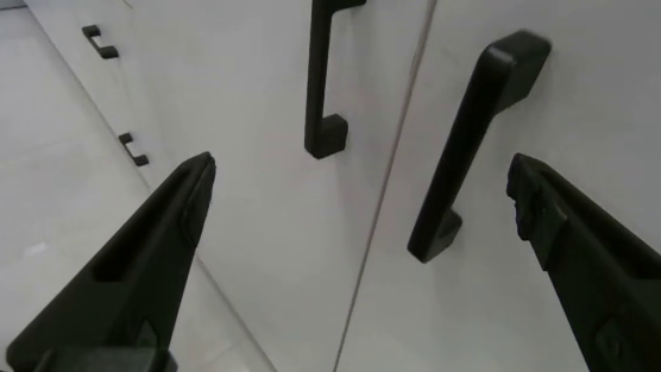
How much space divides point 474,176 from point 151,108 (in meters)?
0.507

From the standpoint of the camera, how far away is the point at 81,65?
36.84 inches

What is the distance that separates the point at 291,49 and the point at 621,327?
0.175 m

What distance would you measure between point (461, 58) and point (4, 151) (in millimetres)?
1238

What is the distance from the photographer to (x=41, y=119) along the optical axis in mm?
1079

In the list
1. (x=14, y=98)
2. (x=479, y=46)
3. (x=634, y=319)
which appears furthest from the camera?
(x=14, y=98)

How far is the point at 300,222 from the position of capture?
10.99 inches

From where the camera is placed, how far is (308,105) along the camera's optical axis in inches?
7.07

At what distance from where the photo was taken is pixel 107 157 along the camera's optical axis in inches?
39.42

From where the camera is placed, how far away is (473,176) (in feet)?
0.483

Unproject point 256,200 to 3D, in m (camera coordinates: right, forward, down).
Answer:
(-0.064, 0.334, 0.012)

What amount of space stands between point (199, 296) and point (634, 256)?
792mm

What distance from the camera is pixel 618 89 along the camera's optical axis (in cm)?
9.7

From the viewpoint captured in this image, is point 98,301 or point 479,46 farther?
point 479,46

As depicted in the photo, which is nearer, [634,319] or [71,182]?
[634,319]

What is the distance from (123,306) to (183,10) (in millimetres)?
283

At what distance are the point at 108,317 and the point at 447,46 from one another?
0.397 ft

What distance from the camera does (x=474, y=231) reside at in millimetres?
155

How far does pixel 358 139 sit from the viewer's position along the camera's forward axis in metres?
0.187

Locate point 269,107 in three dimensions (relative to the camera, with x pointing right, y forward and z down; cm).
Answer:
(-3.9, 24.2, -4.9)

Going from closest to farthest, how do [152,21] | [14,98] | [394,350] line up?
[394,350] < [152,21] < [14,98]

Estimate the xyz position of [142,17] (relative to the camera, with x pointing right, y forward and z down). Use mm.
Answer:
(-195, 394, -174)

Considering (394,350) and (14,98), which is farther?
(14,98)
